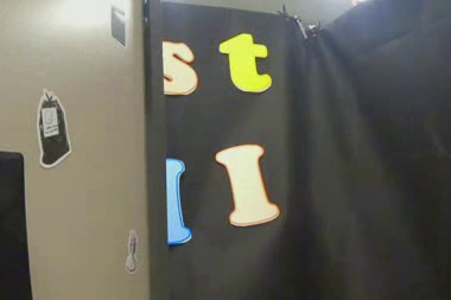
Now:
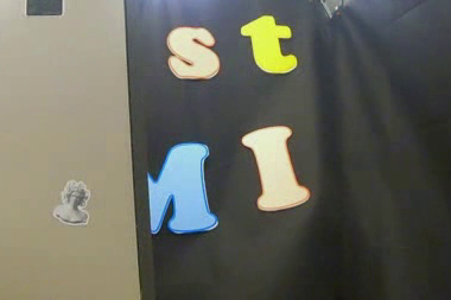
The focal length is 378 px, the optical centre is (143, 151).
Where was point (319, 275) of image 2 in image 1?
[286, 288]
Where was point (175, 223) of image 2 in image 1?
hidden
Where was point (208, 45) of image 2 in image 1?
[187, 61]
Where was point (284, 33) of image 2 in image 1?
[260, 52]
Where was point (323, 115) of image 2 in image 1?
[293, 136]
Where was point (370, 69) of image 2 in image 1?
[343, 94]
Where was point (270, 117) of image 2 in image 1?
[243, 136]
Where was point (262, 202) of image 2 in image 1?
[234, 217]
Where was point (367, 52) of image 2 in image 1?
[339, 76]
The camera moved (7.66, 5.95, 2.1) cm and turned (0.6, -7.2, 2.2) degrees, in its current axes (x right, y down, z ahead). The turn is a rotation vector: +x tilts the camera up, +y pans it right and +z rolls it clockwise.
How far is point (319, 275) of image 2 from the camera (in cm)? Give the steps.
Match in image 1: (286, 288)
Lens distortion: too large to triangulate
Estimated depth: about 95.9 cm
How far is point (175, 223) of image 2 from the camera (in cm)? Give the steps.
Match in image 1: hidden, so can't triangulate
Estimated depth: about 105.6 cm
